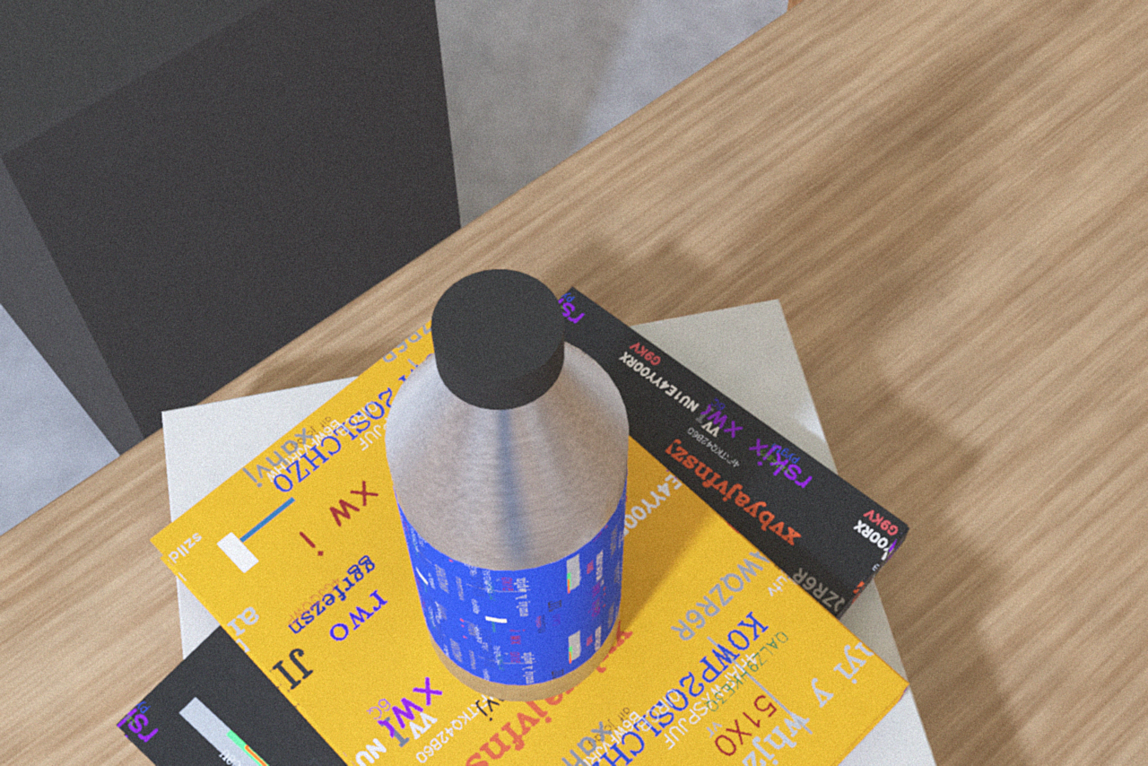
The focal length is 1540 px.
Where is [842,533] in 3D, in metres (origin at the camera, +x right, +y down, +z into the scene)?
(0.090, 0.051, 0.517)

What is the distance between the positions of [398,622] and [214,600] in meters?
0.060

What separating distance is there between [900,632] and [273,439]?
0.238m

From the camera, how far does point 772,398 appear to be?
0.557 metres

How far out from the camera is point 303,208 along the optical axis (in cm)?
118.4

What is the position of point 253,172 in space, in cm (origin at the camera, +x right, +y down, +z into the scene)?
(-23.2, -15.2, 111.4)

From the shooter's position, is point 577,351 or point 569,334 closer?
point 577,351

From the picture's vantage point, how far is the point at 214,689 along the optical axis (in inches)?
19.31

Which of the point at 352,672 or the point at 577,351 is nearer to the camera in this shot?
the point at 577,351

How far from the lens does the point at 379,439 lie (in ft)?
1.703

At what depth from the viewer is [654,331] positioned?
572 millimetres

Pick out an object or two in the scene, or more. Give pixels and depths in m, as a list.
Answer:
- book (382, 682): 0.475 m

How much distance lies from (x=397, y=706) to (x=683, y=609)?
94mm

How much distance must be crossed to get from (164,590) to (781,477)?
234 mm

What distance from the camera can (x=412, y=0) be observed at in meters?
1.102

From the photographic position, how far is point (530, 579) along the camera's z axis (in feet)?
1.290

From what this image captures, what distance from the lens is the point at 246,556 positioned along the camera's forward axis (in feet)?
1.632

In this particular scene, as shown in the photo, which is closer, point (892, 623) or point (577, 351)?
point (577, 351)
